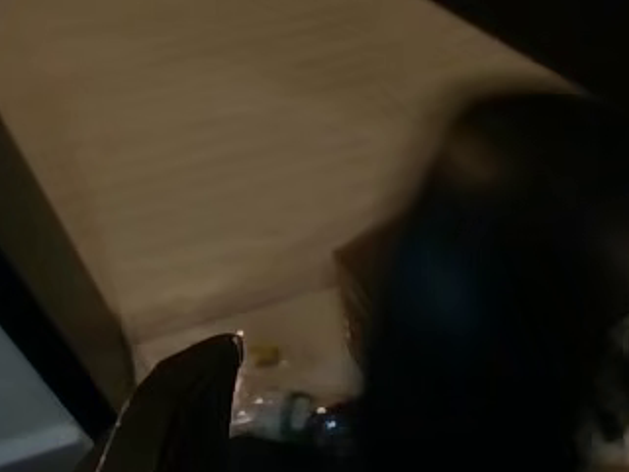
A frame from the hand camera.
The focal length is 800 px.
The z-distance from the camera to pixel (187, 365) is 10 cm.
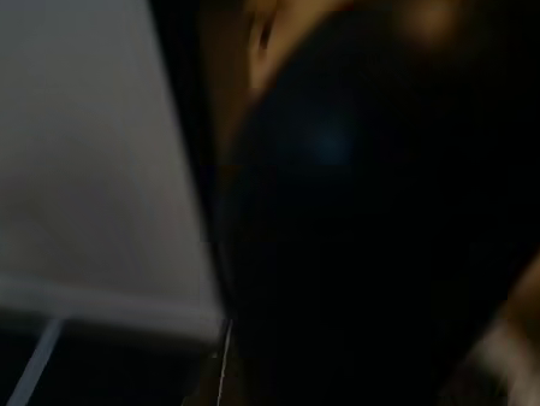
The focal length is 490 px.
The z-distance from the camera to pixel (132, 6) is 38 cm.
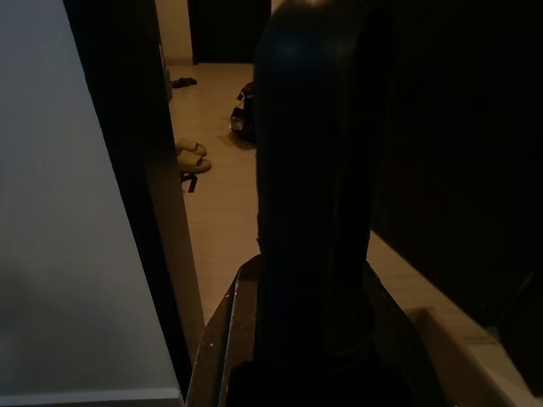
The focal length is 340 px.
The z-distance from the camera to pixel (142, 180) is 43 cm.
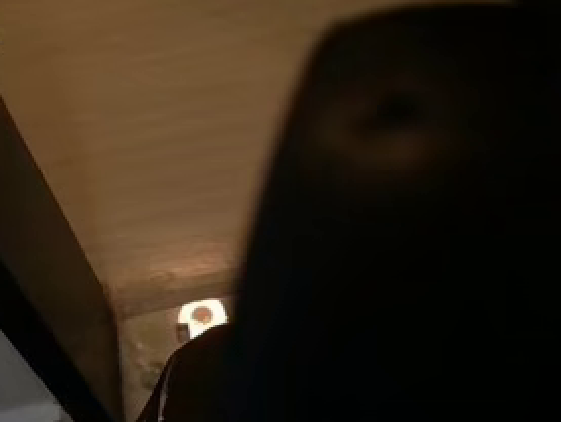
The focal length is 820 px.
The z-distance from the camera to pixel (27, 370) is 75 cm.
